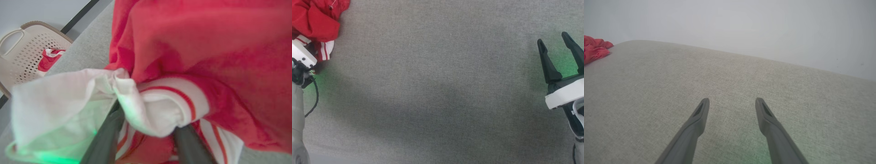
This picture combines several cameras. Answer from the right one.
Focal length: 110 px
camera range to point (606, 25): 26.2 inches.
camera range to point (848, 64): 13.3 inches.
camera range to point (842, 58): 13.2 inches.
camera range to point (625, 22): 24.7 inches.
